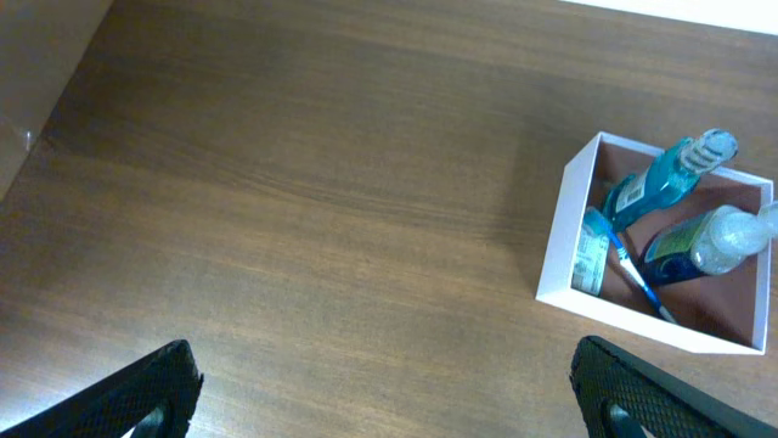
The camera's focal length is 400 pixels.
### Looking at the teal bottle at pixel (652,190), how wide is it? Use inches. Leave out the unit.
1.9

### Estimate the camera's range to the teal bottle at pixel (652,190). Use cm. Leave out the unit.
40.8

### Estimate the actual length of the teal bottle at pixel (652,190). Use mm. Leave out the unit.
157

